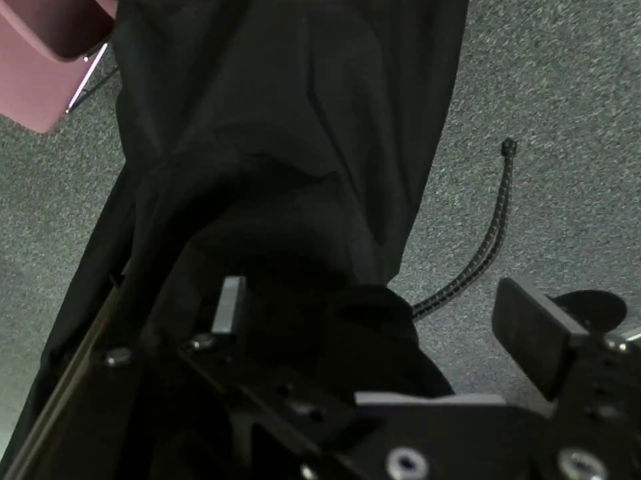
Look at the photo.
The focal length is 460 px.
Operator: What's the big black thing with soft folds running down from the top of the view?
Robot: It's a piece of black fabric, maybe a garment or bag.
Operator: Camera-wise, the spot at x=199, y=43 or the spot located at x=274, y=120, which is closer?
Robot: the spot located at x=274, y=120
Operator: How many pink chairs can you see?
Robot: Just one, partly in view
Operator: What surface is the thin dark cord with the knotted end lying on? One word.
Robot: Carpet
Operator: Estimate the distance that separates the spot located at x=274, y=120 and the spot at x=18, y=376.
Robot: ~3.347 m
